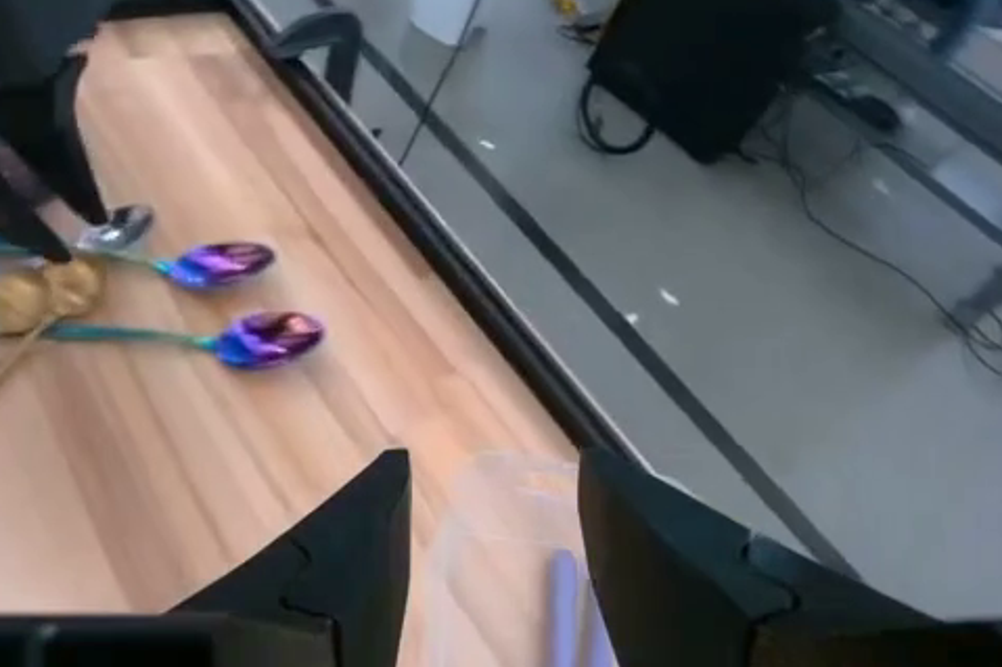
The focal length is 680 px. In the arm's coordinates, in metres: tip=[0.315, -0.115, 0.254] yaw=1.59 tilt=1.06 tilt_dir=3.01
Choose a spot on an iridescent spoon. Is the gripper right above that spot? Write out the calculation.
Iridescent spoon: at (266, 339)
Going straight down, the gripper lands: below the image
Gap right in the image ≈ -0.057 m
Gap up in the image ≈ 0.213 m
Image right, in the arm's axes = (cos(yaw), sin(yaw)) = (cos(1.59), sin(1.59)) = (-0.019, 1.000)
Image up, in the arm's axes = (-sin(yaw), cos(yaw)) = (-1.000, -0.019)
Move = gap right * image right + gap up * image up = -0.057 * (-0.019, 1.000) + 0.213 * (-1.000, -0.019) = (-0.212, -0.061) m
New position = tip + move = (0.315, -0.115) + (-0.212, -0.061) = (0.103, -0.176) m
Distance to move = sqrt((-0.212)^2 + (-0.061)^2) = 0.221 m
Lined up (within 0.02 m)? 0.221 >= 0.02, so no
